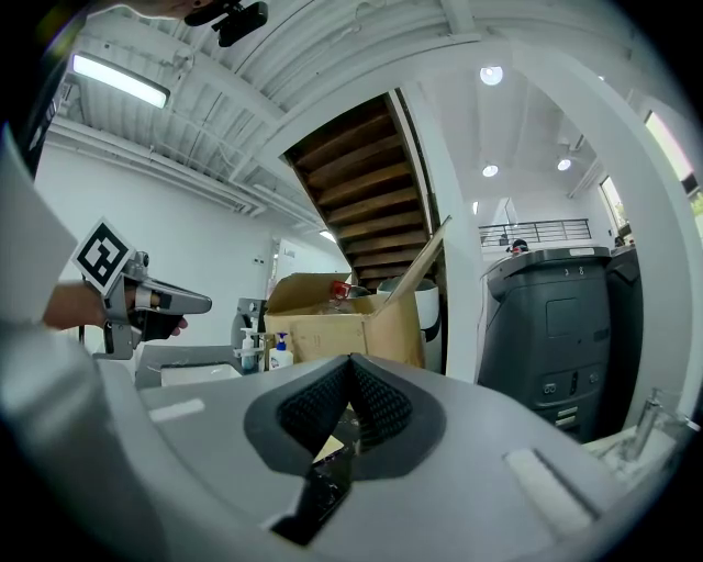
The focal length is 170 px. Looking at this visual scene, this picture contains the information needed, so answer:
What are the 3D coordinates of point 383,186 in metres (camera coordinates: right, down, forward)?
(0.332, -0.953, 1.616)

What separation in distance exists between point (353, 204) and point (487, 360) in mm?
1943

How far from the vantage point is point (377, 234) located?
2122 millimetres

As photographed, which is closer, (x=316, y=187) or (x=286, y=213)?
(x=316, y=187)

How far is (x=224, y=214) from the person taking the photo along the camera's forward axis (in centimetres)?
211.9

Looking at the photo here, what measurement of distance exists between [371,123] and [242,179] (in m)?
1.70

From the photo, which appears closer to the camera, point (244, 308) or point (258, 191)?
point (244, 308)

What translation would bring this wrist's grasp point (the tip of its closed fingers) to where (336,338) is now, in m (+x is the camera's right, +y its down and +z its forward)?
(-0.033, 0.106, 0.299)

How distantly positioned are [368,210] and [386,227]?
0.30 m

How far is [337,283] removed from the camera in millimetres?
915

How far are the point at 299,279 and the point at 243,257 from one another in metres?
2.33

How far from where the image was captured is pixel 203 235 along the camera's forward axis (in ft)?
6.14

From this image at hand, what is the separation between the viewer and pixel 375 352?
367mm

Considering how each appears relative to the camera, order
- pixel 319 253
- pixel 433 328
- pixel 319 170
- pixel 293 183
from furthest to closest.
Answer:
pixel 319 253, pixel 293 183, pixel 319 170, pixel 433 328

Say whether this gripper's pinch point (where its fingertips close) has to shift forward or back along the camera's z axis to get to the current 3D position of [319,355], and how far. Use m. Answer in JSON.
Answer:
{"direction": "forward", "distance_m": 0.336}

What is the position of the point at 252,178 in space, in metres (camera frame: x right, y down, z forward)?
(-1.412, -1.377, 1.932)

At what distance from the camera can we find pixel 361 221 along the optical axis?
2087mm

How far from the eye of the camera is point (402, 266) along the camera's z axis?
2389mm

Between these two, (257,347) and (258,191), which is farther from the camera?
(258,191)

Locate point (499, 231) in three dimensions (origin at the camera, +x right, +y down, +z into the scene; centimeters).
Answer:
(441.0, -135.5, 394.5)

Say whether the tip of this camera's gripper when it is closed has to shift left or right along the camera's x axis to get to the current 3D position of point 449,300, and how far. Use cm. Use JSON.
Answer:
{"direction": "right", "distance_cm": 32.9}

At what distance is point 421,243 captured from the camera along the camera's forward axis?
1936 millimetres

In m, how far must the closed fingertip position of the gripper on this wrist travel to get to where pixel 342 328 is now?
0.30

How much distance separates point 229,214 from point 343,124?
211.9 centimetres

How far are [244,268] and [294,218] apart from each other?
1336 mm

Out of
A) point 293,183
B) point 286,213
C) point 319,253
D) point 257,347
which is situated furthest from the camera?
point 319,253

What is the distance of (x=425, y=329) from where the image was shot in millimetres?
1112
